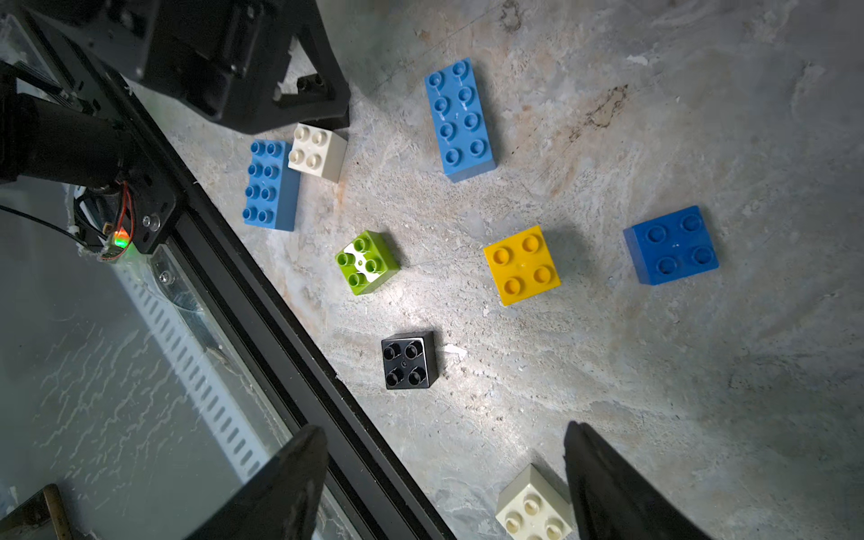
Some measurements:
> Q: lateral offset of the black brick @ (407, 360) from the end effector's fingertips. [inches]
left 0.9 in
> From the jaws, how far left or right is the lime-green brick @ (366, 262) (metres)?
left 0.050 m
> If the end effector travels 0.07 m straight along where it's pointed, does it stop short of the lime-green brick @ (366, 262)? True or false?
true
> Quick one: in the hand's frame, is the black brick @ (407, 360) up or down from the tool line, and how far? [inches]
down 2.1 in
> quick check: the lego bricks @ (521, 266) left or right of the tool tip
right
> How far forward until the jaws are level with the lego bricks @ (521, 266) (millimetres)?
79 mm
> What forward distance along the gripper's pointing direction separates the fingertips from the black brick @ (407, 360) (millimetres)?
90 mm
